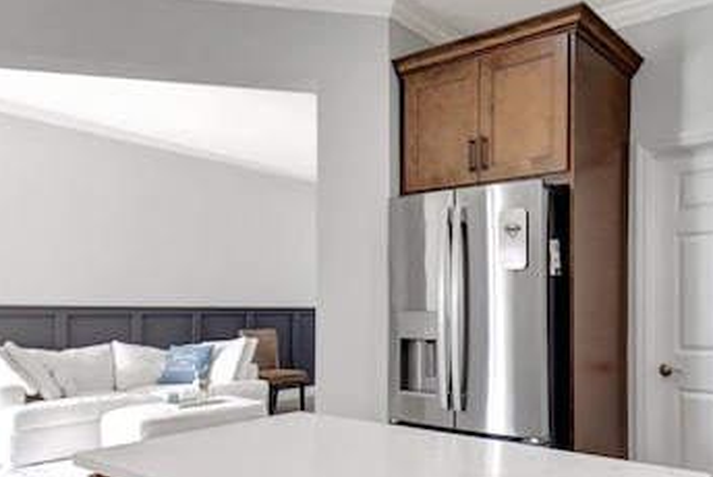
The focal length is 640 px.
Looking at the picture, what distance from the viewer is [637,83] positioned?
3002 millimetres

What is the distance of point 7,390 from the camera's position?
5.17 meters

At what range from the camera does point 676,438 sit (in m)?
2.77

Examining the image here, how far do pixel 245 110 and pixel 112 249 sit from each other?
2.24 meters

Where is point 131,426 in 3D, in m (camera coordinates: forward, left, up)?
(4.67, 1.51, -1.31)

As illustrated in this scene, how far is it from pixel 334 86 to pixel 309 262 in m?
5.46

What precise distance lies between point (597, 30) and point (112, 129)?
18.0 ft

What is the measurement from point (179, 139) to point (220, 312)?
6.28 ft

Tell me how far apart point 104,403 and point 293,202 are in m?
3.73

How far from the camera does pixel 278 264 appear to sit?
8329 mm

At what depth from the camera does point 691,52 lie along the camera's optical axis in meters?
2.84

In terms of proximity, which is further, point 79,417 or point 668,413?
point 79,417

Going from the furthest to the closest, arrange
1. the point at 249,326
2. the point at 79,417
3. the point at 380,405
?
the point at 249,326
the point at 79,417
the point at 380,405

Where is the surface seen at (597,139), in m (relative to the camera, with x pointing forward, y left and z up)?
(2.69, -1.04, 0.43)

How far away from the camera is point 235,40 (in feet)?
10.8

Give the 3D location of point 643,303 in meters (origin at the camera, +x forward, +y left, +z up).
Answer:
(2.87, -1.37, -0.31)

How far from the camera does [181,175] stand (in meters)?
7.62

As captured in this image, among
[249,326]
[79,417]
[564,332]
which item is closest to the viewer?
[564,332]

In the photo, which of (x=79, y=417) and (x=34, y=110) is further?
(x=34, y=110)

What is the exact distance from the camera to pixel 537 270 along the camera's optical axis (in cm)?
245

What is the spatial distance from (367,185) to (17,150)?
14.9ft

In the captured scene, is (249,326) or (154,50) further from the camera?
(249,326)

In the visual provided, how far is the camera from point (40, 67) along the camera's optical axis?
10.9 ft
